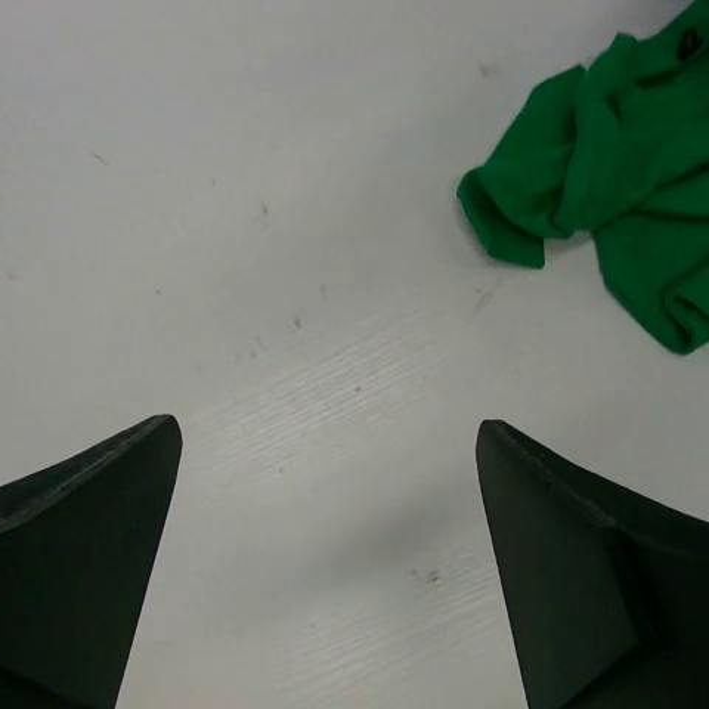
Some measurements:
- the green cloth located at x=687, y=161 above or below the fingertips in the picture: above
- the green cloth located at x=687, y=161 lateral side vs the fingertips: right
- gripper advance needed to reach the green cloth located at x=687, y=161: 0.25 meters
